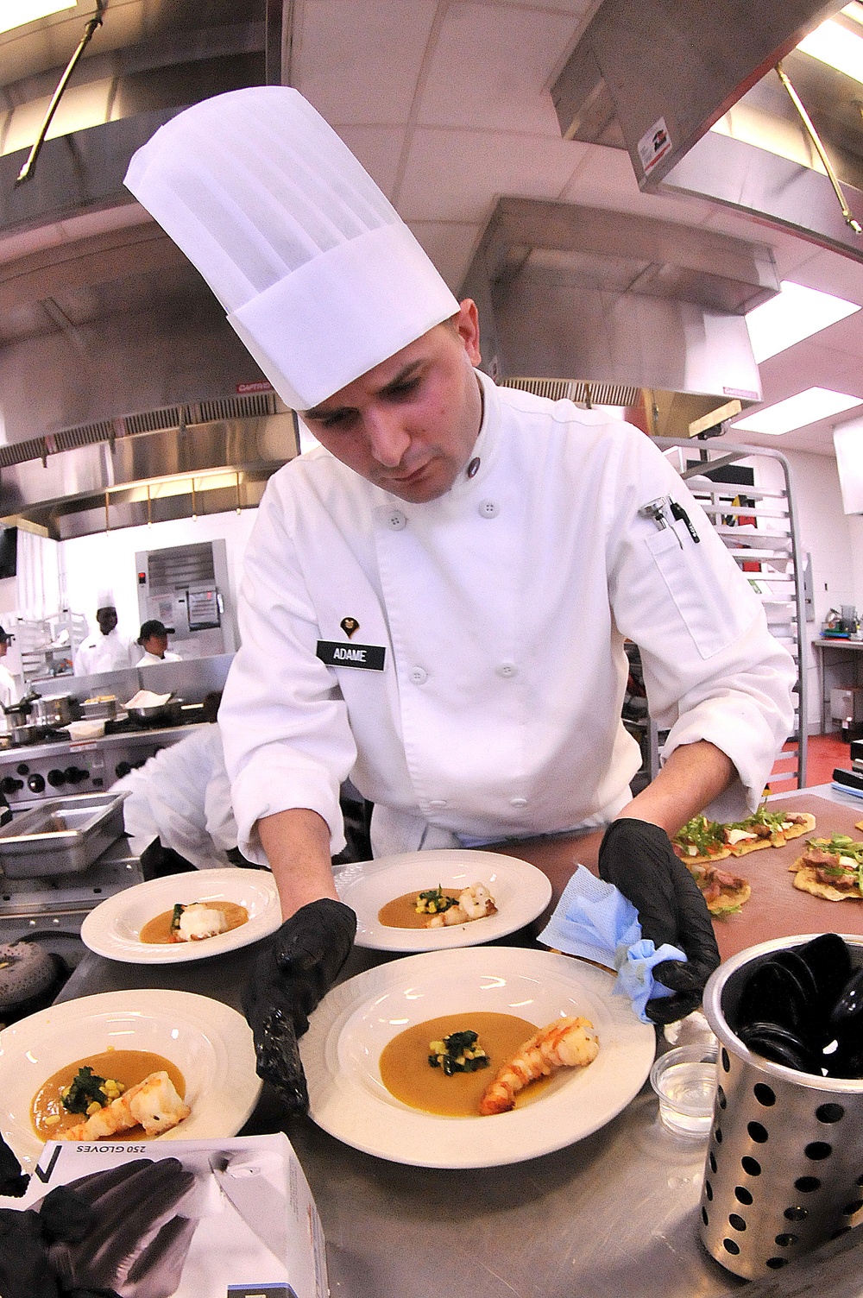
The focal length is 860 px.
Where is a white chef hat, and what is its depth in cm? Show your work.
Position in the image: (290, 239)
Opposite edges: (183, 112), (388, 356)
Span in pixels = √((388 - 183)² + (356 - 112)²) = 319 px
True span ≈ 32.9 cm
Distance from the camera = focal length × true span / span in pixels = 860 × 32.9 / 319 = 88.7 cm
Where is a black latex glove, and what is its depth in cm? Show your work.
Position in the image: (295, 991)
Opposite edges: (269, 1081), (324, 897)
Span in pixels = √((324 - 269)² + (1081 - 897)²) = 192 px
True span ≈ 15.2 cm
Distance from the camera = focal length × true span / span in pixels = 860 × 15.2 / 192 = 68.1 cm
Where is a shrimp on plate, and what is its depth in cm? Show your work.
Position in the image: (135, 1112)
Opposite edges: (57, 1138), (179, 1097)
Span in pixels = √((179 - 57)² + (1138 - 1097)²) = 129 px
True span ≈ 9.2 cm
Distance from the camera = focal length × true span / span in pixels = 860 × 9.2 / 129 = 61.3 cm
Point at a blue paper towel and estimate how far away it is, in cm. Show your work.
Position in the image: (609, 937)
Opposite edges: (563, 889), (664, 994)
Span in pixels = √((664 - 563)² + (994 - 889)²) = 146 px
True span ≈ 12.0 cm
Distance from the camera = focal length × true span / span in pixels = 860 × 12.0 / 146 = 70.7 cm
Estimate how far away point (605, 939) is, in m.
0.71
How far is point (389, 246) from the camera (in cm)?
90.8
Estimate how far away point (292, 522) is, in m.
1.10
